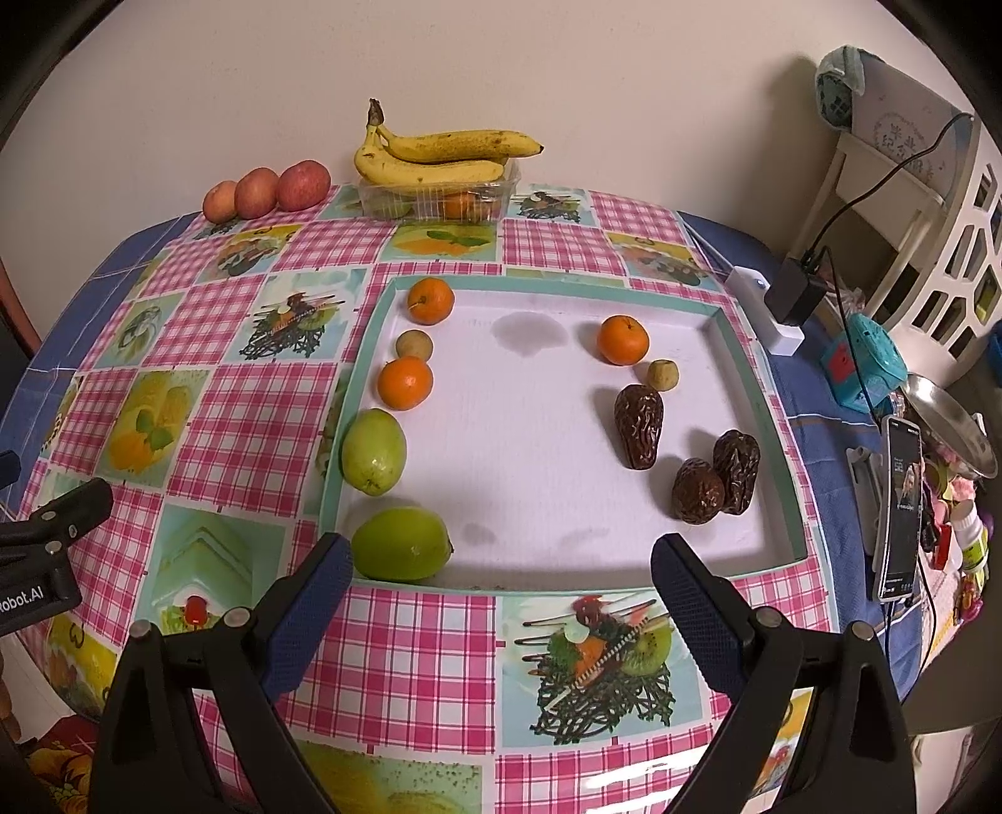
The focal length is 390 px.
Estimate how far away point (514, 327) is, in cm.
29.4
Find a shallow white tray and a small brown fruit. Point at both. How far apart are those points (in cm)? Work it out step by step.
Shallow white tray: at (533, 431), depth: about 24.5 cm
Small brown fruit: at (414, 345), depth: about 25.4 cm
Offset in the image plane: about 9.9 cm
Depth offset = 25.4 - 24.5 = 0.9 cm
Total distance = sqrt(offset in the image plane^2 + depth offset^2) = sqrt(9.9^2 + 0.9^2) = 9.9 cm
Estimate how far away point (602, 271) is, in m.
0.339
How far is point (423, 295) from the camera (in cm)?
27.0
